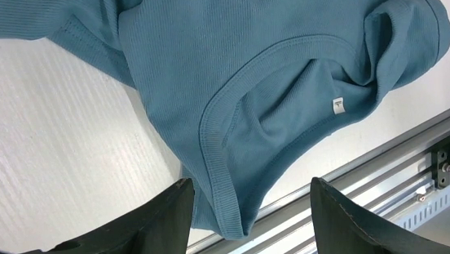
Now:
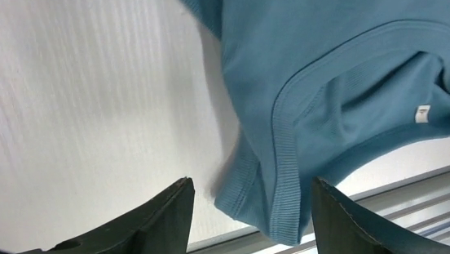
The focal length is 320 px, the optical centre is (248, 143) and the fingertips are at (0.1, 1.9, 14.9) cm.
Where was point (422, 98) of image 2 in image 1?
[331, 94]
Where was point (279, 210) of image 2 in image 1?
[222, 211]
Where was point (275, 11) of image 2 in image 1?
[172, 61]
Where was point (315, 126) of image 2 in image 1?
[243, 137]
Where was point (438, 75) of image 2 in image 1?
[341, 71]
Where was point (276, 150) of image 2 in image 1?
[207, 165]
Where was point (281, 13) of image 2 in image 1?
[178, 62]
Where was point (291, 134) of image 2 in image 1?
[219, 149]
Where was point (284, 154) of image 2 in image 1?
[215, 167]
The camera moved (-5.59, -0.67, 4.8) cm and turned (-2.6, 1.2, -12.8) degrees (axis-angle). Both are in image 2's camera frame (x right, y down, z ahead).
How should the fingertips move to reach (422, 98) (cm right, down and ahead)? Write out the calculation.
Match in image 1: (331, 94)
Lens distortion: small
With the camera's turn undone = (331, 94) rotated by (2.6, -1.2, 12.8) degrees = (335, 98)
Parallax in x = 335 - 422 = -87 px
Pixels from centre = 335 - 248 = 87 px
Depth = (focal length * move right - pixels from centre * move ahead) / parallax = (320 * (-5.59) - 87 * 4.8) / (-87) = (-1788.8 - 417.6) / (-87) = -2206.4 / (-87) = 25.4 cm
Right of the camera ~ 14.0 cm
Down from the camera ~ -3.6 cm
From the fingertips = (right, down, depth) - fingertips = (14.0, -3.6, 25.4) - (0.1, 1.9, 14.9) = (13.9, -5.5, 10.5) cm
Would the fingertips close on that exact spot? no
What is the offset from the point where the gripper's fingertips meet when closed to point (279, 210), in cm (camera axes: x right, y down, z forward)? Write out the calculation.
Match in image 1: (222, 211)
Lens distortion: small
With the camera's turn undone = (222, 211) rotated by (2.6, -1.2, 12.8) degrees = (203, 188)
Parallax in x = 203 - 279 = -76 px
Pixels from centre = 203 - 248 = -45 px
Depth = (focal length * move right - pixels from centre * move ahead) / parallax = (320 * (-5.59) - (-45) * 4.8) / (-76) = (-1788.8 - (-216)) / (-76) = -1572.8 / (-76) = 20.7 cm
Right of the camera = (x - centre x) * depth / focal length = (279 - 248) * 20.7 / 320 = 2.0 cm
Down from the camera = (y - centre y) * depth / focal length = (210 - 143) * 20.7 / 320 = 4.3 cm
From the fingertips = (right, down, depth) - fingertips = (2.0, 4.3, 20.7) - (0.1, 1.9, 14.9) = (1.9, 2.4, 5.8) cm
Would the fingertips close on that exact spot? no
